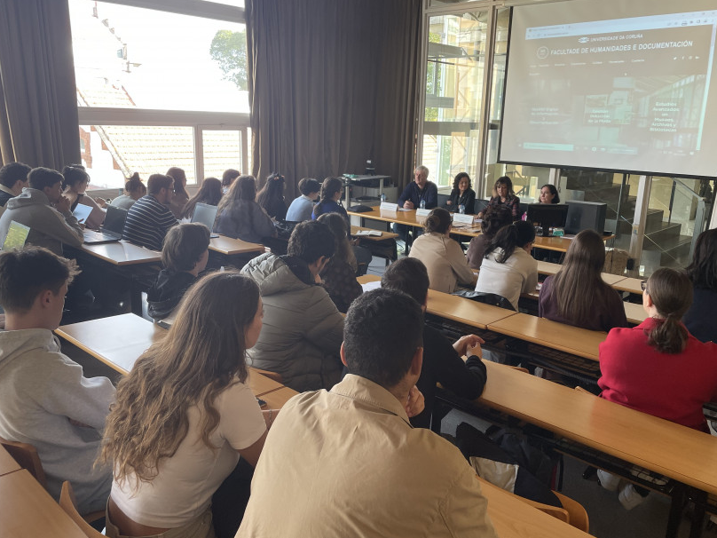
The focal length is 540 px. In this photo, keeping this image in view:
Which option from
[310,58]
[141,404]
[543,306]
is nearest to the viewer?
[141,404]

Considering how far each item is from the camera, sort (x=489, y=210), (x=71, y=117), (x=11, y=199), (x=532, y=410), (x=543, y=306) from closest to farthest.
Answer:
(x=532, y=410)
(x=543, y=306)
(x=11, y=199)
(x=489, y=210)
(x=71, y=117)

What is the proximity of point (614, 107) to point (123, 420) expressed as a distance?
6817 millimetres

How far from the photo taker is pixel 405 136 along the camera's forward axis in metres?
8.95

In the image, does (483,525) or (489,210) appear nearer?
(483,525)

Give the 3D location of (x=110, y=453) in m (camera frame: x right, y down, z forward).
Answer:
(-0.64, 0.48, 1.43)

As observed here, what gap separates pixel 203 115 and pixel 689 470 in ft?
24.6

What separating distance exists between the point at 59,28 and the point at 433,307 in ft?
18.5

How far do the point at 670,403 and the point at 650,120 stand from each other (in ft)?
17.3

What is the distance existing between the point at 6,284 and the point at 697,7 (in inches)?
275

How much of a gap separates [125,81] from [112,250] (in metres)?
3.70

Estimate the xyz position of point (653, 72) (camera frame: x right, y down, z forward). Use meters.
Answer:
(3.44, -2.29, 6.26)

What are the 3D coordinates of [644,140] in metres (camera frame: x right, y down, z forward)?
(3.42, -1.53, 6.42)

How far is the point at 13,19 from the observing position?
590 cm

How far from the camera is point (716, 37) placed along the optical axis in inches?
228

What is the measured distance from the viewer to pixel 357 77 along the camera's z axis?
9.19 metres

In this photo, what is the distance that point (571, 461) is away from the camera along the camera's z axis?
9.59ft

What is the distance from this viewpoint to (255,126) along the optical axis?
8.16 metres

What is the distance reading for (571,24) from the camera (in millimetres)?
6835

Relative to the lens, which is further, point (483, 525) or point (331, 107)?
point (331, 107)

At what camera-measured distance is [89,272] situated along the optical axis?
463 centimetres

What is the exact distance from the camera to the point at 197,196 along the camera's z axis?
555cm

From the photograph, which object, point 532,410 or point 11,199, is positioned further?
point 11,199
